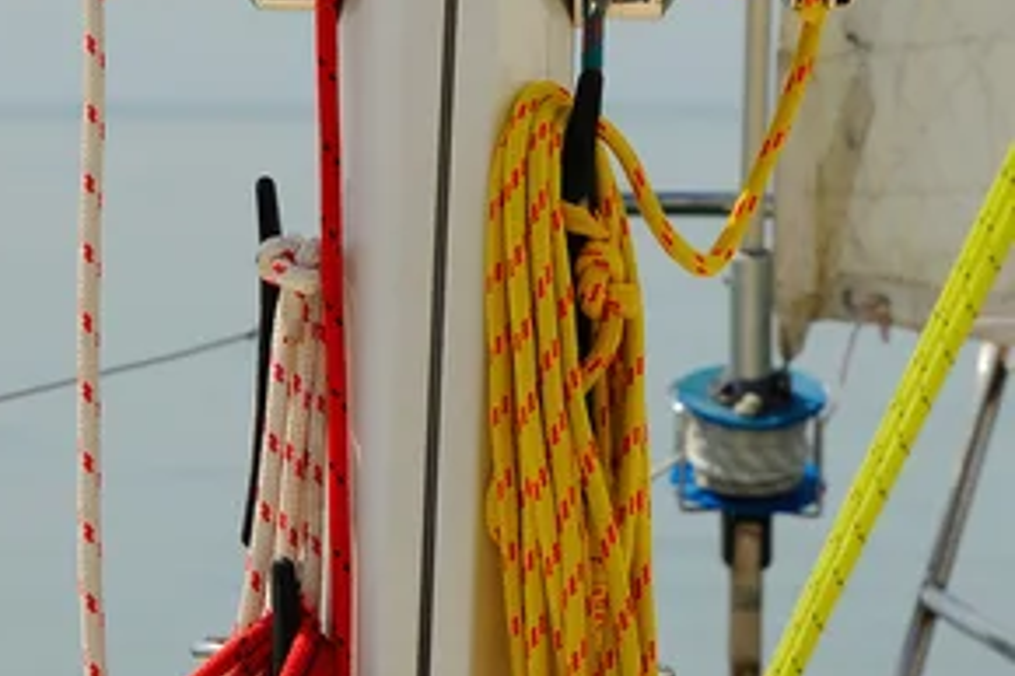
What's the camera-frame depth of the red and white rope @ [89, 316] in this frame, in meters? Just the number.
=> 2.239
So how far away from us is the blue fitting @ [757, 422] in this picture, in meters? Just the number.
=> 3.899
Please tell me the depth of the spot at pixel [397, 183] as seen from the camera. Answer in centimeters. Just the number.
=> 217.6
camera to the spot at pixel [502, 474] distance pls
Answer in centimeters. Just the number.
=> 217.0
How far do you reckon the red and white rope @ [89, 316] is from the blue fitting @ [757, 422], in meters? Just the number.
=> 1.765
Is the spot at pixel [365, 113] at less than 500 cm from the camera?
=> Yep
